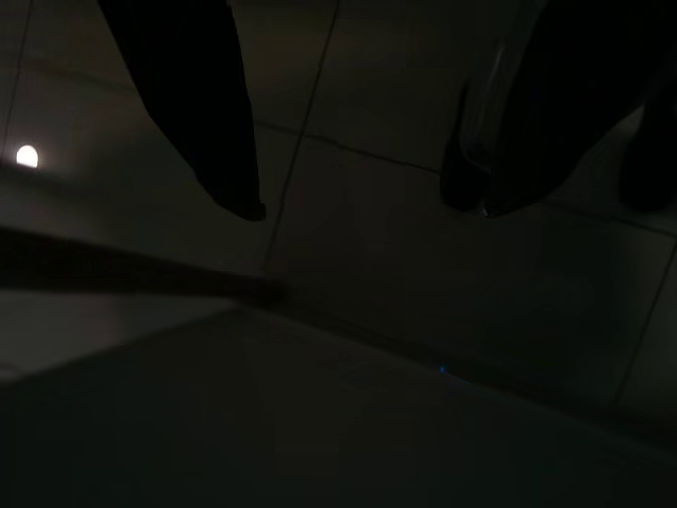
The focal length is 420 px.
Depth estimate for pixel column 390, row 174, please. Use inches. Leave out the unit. 25.4
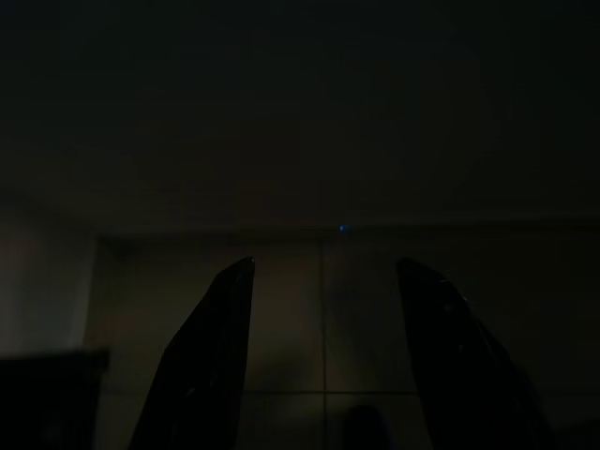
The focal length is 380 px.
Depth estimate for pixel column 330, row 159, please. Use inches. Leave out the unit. 15.4
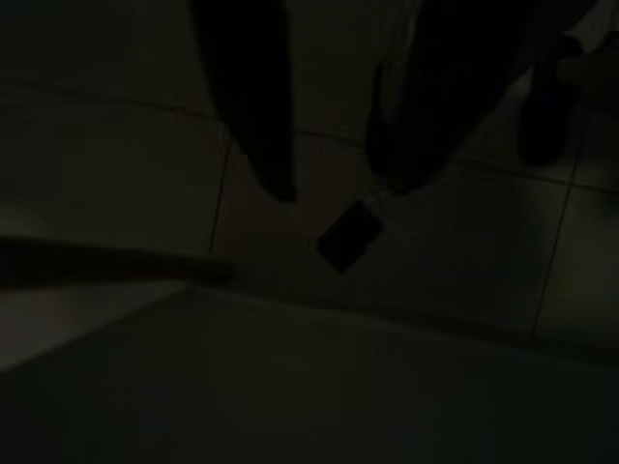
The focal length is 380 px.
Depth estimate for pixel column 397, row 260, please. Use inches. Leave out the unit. 25.3
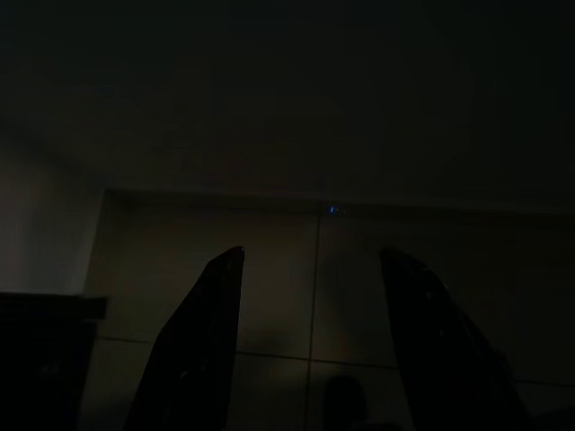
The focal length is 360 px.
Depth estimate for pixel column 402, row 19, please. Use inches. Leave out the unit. 9.1
